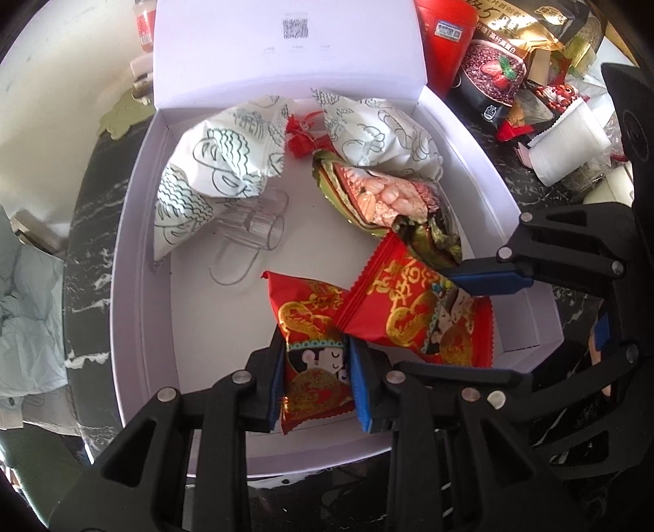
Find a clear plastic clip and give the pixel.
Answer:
[254,228]

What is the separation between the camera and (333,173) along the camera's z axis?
0.439 feet

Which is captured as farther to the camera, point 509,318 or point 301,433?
point 509,318

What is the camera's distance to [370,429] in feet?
0.211

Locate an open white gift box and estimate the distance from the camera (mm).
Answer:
(135, 262), 107 mm

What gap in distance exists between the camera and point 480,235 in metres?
0.152

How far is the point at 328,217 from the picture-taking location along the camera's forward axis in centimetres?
16.5

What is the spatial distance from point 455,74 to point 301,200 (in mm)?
245

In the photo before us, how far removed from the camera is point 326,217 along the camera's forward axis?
16.5cm

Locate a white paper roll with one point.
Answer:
[568,138]

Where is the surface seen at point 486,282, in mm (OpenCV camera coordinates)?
(78, 9, 98)

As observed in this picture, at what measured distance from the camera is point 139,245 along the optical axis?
11.2 centimetres

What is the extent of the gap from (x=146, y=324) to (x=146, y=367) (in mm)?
22

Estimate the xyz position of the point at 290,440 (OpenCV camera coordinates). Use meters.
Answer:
(-0.014, 0.087, 0.099)

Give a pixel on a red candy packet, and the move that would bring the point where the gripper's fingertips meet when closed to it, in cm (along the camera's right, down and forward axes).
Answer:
(310,327), offset (-0.4, -0.8, -3.0)

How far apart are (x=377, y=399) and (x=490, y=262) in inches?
3.22

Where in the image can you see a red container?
(445, 37)

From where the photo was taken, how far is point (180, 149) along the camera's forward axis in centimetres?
9.6

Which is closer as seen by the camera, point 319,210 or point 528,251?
point 528,251

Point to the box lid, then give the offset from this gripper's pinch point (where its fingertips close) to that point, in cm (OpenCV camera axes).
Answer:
(285, 49), offset (-2.5, -19.3, 0.6)

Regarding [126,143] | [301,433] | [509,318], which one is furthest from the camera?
[126,143]

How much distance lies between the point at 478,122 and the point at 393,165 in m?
0.237

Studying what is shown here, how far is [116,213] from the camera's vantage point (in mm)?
161
